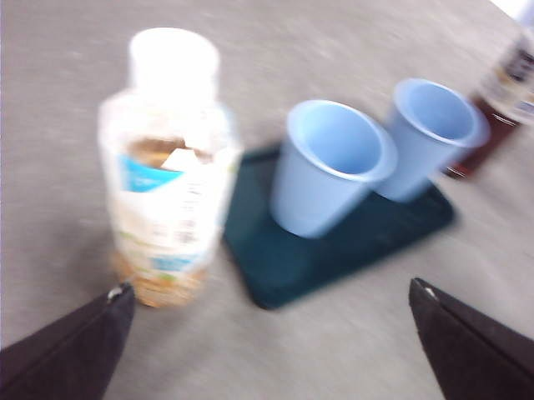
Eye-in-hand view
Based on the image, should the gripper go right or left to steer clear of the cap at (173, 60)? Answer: right
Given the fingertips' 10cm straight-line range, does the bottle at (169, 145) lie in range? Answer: Yes
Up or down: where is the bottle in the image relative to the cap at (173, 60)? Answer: down
